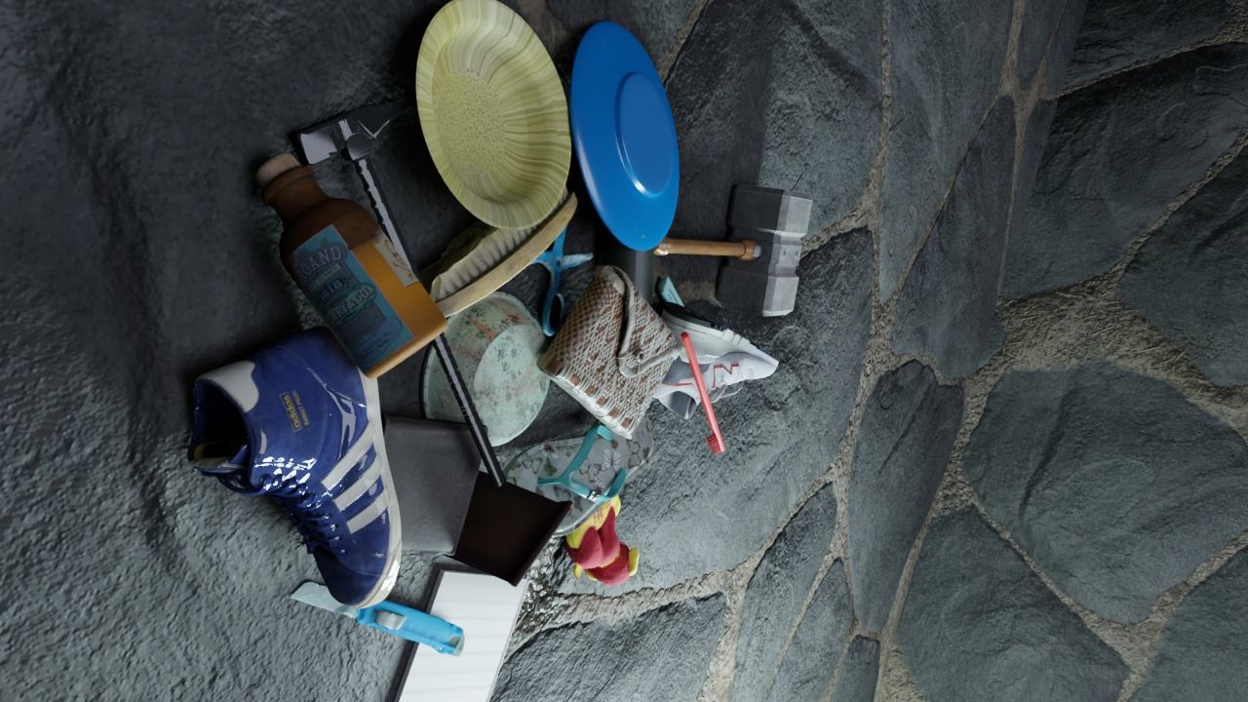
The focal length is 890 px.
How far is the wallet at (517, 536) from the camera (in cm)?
81.5
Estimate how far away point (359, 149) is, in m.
0.697
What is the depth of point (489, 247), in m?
0.755
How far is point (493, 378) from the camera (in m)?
0.809
